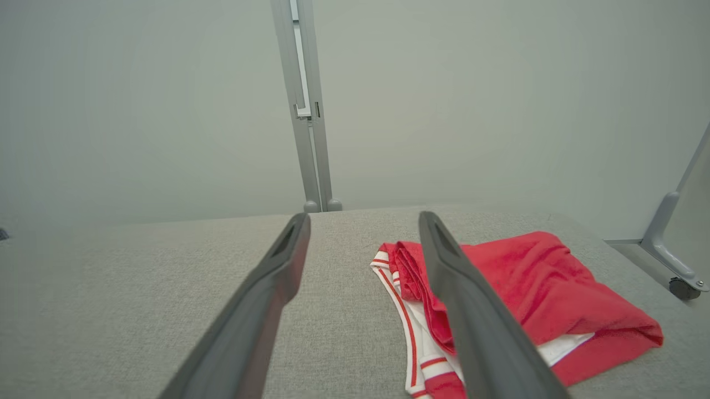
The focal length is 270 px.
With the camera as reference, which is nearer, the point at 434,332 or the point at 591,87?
the point at 434,332

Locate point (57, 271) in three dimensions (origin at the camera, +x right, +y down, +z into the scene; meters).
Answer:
(-0.411, 0.101, 0.358)

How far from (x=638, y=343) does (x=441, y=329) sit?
6.78 inches

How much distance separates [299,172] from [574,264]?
603mm

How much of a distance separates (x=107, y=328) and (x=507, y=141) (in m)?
0.827

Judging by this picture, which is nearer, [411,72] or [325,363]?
[325,363]

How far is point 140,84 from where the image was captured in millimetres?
619

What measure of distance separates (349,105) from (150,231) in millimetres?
479

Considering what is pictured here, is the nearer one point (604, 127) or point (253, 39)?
point (253, 39)

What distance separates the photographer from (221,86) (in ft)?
2.060

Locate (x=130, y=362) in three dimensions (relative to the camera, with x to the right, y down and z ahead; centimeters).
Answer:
(-20.2, 14.9, 23.8)

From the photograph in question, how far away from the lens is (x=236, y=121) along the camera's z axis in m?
0.666

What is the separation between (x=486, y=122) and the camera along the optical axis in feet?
2.221

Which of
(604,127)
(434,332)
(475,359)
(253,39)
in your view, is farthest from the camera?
(604,127)

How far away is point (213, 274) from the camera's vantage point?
1.097 feet

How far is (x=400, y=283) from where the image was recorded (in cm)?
27.6

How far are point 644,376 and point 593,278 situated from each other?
9.5cm

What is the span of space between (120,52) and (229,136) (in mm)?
287

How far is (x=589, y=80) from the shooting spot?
0.628 meters

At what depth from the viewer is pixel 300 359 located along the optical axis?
235mm

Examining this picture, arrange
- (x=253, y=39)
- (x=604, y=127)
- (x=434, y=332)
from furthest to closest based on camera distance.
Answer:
(x=604, y=127), (x=253, y=39), (x=434, y=332)

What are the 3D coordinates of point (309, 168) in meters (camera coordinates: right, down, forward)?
(-0.118, -0.081, 0.729)

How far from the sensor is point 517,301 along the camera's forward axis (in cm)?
23.2
